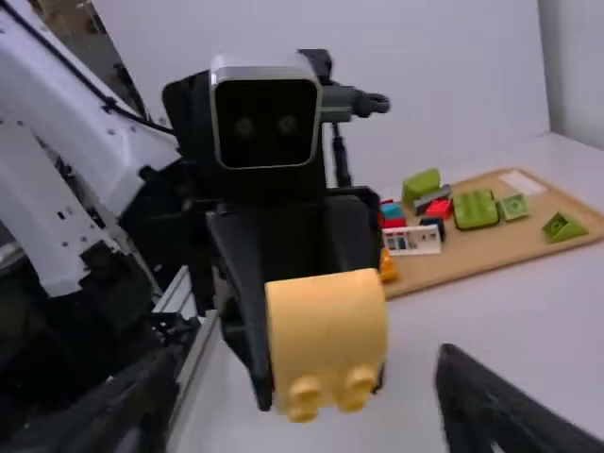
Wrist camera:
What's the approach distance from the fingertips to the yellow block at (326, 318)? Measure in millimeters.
14

